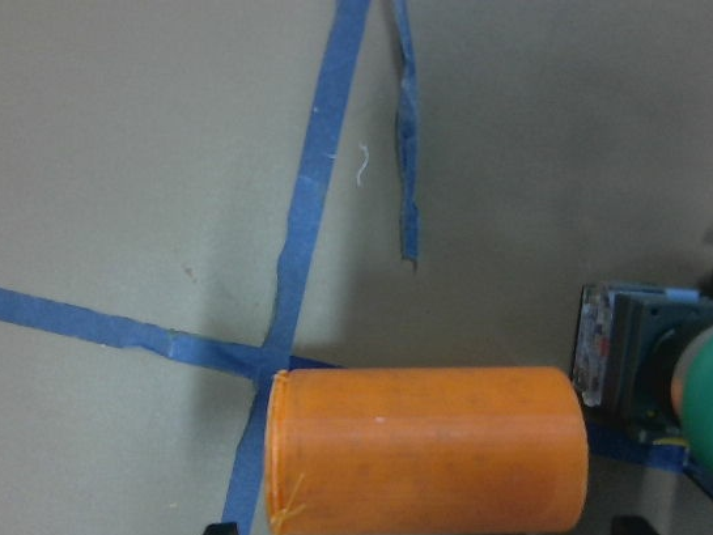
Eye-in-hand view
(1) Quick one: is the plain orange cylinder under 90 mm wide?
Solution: Yep.
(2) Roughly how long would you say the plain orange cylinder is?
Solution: 81 mm.
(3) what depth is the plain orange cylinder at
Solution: 151 mm.
